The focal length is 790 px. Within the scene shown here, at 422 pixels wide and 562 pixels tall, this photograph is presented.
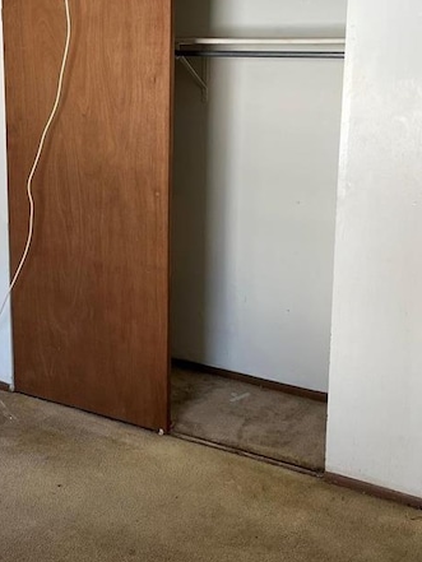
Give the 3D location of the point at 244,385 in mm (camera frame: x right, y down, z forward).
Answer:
(154, 497, 3884)

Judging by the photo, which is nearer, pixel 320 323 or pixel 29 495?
pixel 29 495

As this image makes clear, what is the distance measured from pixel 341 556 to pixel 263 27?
2.15 m

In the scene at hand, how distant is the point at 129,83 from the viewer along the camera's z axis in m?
3.04

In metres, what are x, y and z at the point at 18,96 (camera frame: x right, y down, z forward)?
(-0.82, -0.79, 3.27)

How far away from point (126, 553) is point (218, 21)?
227cm

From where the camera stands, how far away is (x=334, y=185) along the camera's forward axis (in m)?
3.48

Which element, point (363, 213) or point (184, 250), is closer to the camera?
point (363, 213)

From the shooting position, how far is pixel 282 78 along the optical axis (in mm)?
3468

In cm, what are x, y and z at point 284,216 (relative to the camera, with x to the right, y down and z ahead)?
(33, -30, 362)

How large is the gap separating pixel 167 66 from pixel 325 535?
1758 mm

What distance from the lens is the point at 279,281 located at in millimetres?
3720

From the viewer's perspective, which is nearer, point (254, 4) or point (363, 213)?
point (363, 213)

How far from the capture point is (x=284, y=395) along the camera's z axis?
380 cm

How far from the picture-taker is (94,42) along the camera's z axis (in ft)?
10.0

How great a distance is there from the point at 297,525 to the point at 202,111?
6.15 feet

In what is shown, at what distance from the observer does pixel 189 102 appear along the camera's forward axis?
3.69m

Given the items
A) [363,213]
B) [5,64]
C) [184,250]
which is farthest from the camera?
[184,250]

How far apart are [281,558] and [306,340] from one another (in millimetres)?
1293

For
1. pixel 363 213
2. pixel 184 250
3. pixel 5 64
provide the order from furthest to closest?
pixel 184 250, pixel 5 64, pixel 363 213

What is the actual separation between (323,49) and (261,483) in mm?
1780

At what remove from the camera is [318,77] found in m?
3.40

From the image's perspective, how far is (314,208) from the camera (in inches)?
140
